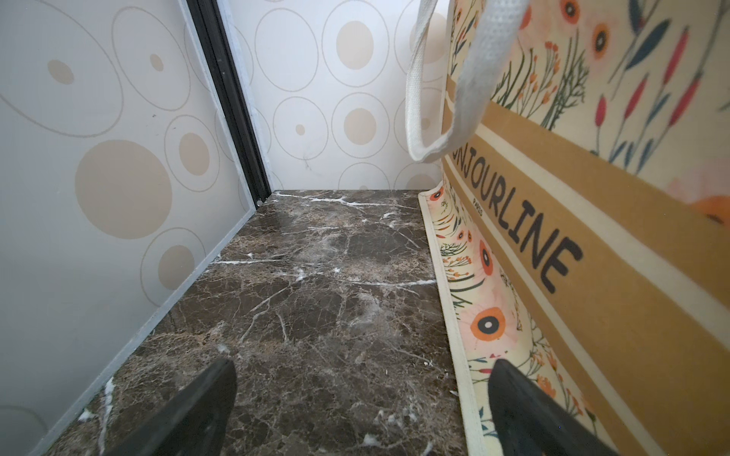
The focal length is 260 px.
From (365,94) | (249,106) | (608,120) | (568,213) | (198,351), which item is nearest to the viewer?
(608,120)

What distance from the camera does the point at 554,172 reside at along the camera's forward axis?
0.459ft

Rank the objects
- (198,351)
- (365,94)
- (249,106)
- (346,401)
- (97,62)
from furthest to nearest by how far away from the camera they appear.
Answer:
1. (249,106)
2. (365,94)
3. (97,62)
4. (198,351)
5. (346,401)

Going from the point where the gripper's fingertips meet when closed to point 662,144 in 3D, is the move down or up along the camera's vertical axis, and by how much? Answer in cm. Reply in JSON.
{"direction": "up", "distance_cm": 7.8}

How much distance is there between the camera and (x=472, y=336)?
21.9 centimetres

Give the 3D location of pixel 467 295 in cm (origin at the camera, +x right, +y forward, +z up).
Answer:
(10.3, 24.9, -6.2)

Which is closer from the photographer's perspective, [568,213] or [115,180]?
[568,213]

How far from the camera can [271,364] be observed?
0.219 metres

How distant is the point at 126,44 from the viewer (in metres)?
0.291

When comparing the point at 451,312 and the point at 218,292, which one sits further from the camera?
the point at 218,292

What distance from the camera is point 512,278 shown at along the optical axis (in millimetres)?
191

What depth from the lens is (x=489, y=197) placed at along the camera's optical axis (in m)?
0.211

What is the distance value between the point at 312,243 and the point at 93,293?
0.229 meters

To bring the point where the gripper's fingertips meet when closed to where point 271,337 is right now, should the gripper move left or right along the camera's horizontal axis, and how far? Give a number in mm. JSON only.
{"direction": "left", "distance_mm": 84}

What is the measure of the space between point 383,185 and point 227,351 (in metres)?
0.363

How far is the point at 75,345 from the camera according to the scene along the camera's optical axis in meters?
0.247

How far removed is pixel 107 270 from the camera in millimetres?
274

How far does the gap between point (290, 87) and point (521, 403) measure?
1.580 feet

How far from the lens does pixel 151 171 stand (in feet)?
1.058

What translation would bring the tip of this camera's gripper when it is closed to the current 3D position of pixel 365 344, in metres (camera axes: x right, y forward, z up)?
(0.004, 0.133, -0.045)

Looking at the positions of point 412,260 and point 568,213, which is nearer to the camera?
point 568,213

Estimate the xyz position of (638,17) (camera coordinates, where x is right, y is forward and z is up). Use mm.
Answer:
(102, 93, 72)

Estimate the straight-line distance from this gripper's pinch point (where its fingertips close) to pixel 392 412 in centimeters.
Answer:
11.7

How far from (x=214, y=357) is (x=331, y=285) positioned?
0.402ft

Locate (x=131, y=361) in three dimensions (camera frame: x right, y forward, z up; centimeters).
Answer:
(-20.9, 23.2, -11.3)

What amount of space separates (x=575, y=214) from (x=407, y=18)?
36.8 centimetres

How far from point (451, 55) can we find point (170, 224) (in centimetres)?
41.1
